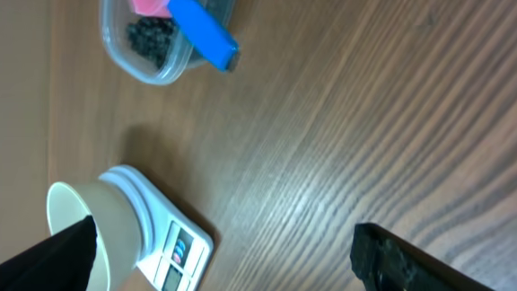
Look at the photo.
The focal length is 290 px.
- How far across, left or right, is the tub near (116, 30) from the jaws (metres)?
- 0.117 metres to the left
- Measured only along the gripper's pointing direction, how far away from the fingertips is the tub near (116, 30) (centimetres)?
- 23.8 centimetres
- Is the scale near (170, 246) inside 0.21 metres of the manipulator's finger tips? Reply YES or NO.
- NO
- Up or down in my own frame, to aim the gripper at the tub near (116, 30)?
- up
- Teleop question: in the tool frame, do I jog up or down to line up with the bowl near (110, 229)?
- down
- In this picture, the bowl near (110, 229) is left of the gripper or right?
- left
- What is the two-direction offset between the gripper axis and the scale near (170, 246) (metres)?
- 0.080 metres to the left, 0.235 metres down
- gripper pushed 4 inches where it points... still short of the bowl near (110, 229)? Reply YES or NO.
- YES
